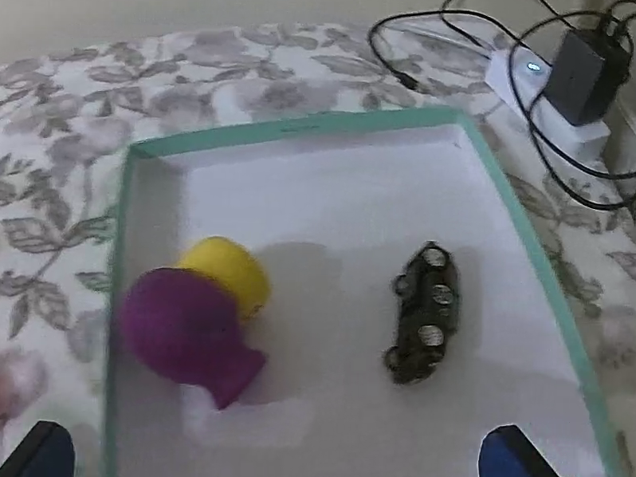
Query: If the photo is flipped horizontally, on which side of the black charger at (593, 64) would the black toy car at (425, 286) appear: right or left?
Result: right
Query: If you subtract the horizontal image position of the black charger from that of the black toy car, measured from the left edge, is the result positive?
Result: no
